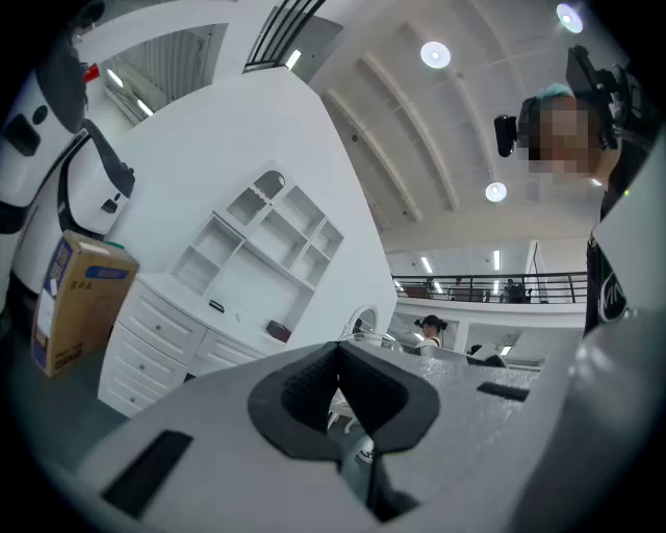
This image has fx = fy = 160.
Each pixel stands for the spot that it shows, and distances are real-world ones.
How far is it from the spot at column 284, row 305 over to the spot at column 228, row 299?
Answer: about 20.0 inches
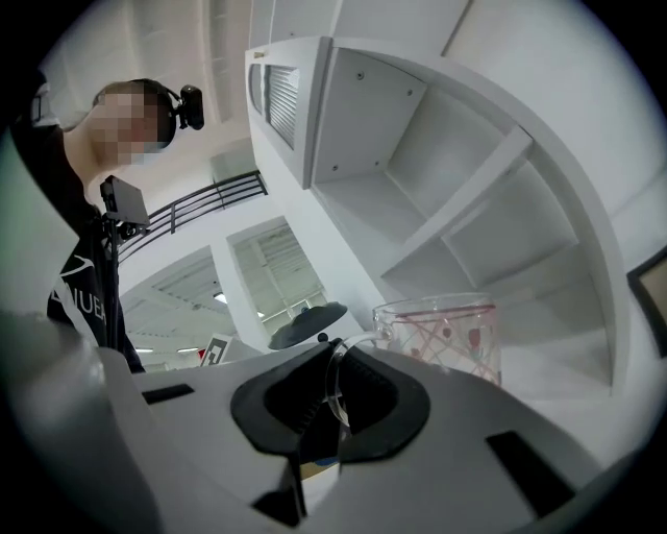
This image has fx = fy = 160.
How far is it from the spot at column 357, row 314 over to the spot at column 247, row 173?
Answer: about 112.5 inches
